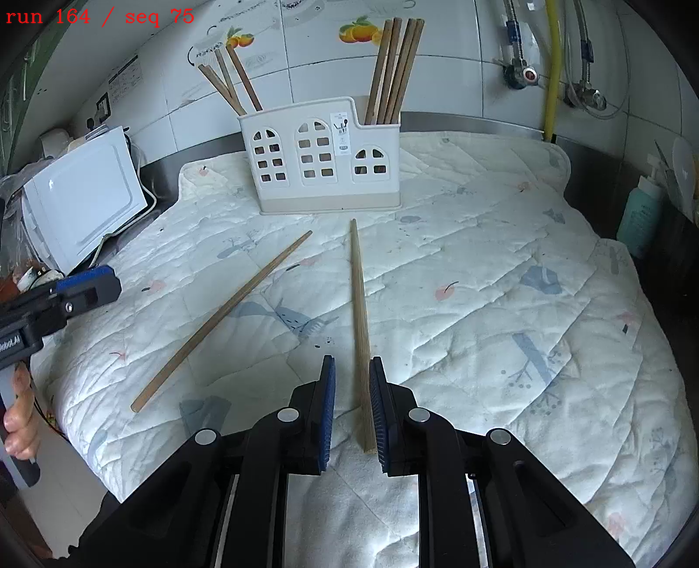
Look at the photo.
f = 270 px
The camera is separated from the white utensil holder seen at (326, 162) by 11.2in.
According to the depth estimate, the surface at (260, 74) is 14.0in from the camera.
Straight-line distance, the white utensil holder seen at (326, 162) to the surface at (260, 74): 11.9in.
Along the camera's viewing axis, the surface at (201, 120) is 17.0in out.
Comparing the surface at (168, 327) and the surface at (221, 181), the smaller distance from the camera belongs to the surface at (168, 327).
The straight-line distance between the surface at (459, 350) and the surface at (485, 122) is 15.4in.
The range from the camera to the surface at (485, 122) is 12.9in.
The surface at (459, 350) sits 6.2in from the camera.
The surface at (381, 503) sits 3.8in from the camera.
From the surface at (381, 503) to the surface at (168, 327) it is 8.4in.
